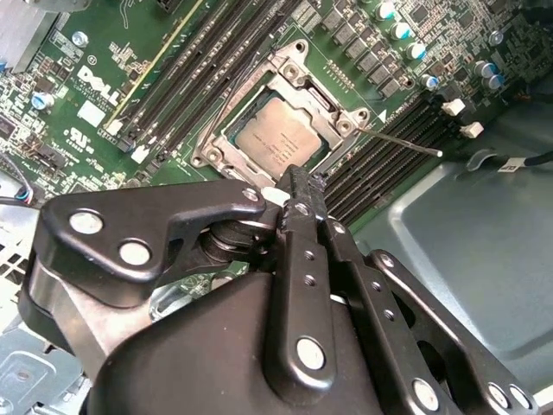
3D dist pixel (218, 361) to pixel (162, 42): 0.19 m
pixel (162, 42) range from camera: 0.19 m
pixel (218, 361) z distance from camera: 0.06 m
pixel (477, 183) depth value: 0.20 m
larger camera distance pixel (402, 58) or pixel (338, 215): pixel (338, 215)
camera range to pixel (497, 134): 0.21 m
range to pixel (111, 54): 0.19 m
